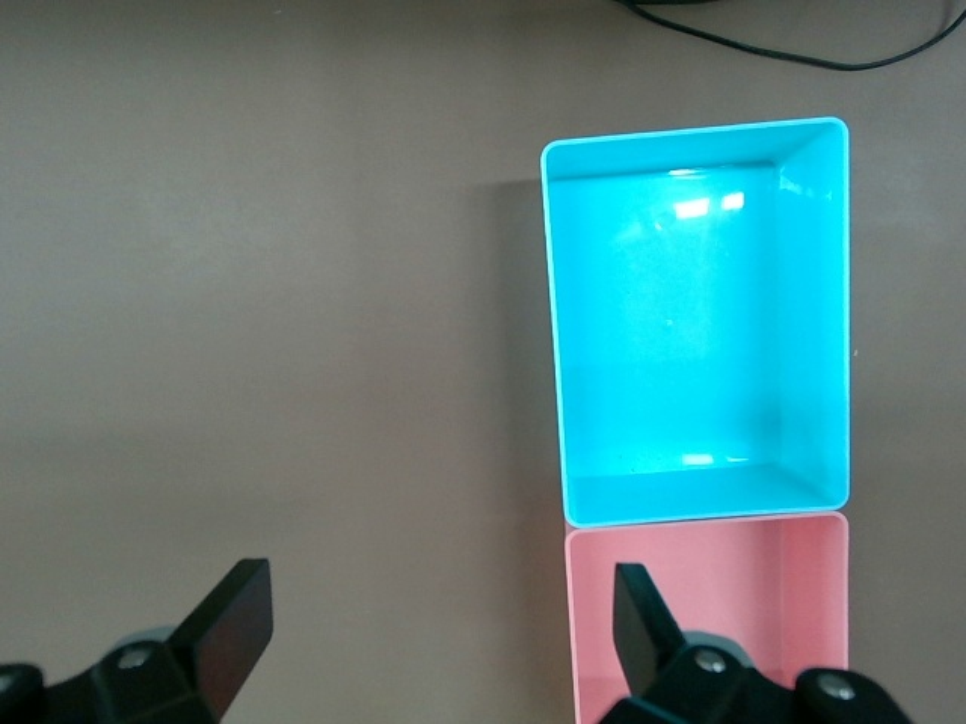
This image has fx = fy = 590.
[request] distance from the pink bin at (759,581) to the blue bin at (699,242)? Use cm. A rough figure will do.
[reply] 35
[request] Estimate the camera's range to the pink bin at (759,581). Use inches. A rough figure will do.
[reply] 24
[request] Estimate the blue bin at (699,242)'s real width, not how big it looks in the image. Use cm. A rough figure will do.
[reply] 25
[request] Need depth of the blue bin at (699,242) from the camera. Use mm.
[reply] 565
